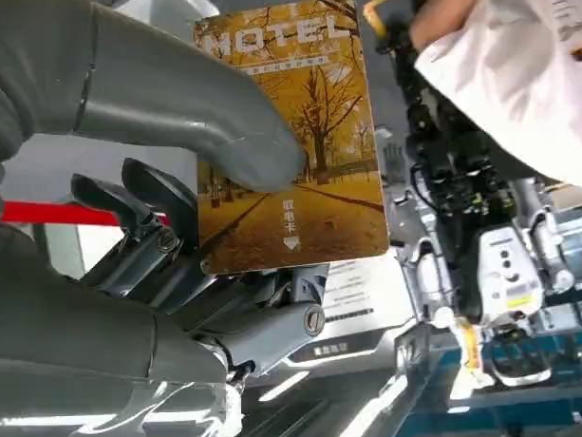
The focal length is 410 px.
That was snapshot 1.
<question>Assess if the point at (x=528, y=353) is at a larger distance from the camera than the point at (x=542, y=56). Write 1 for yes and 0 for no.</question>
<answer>1</answer>
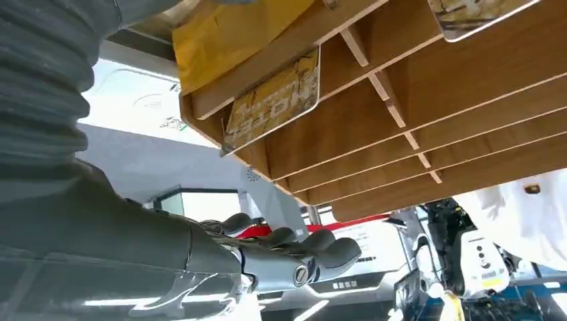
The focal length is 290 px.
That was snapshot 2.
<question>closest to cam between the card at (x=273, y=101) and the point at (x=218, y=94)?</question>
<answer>card at (x=273, y=101)</answer>
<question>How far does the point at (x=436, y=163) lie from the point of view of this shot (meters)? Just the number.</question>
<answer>0.20</answer>
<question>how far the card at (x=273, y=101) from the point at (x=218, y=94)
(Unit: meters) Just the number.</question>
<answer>0.05</answer>
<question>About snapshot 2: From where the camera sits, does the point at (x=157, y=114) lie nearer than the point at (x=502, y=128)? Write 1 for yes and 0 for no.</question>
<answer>0</answer>
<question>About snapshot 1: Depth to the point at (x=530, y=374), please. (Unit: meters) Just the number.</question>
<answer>1.62</answer>
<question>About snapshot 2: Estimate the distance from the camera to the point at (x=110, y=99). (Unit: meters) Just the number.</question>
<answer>0.20</answer>
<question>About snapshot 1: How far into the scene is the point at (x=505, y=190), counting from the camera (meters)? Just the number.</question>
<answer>1.81</answer>
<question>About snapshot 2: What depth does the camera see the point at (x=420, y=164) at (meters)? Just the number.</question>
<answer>0.20</answer>
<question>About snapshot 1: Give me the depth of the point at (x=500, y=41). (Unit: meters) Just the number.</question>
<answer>0.60</answer>
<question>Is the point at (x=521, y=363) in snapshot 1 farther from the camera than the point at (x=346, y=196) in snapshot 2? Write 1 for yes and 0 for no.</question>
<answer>1</answer>
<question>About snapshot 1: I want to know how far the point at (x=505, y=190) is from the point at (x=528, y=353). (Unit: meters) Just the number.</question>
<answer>0.70</answer>
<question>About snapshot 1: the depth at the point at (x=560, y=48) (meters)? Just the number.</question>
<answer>0.56</answer>
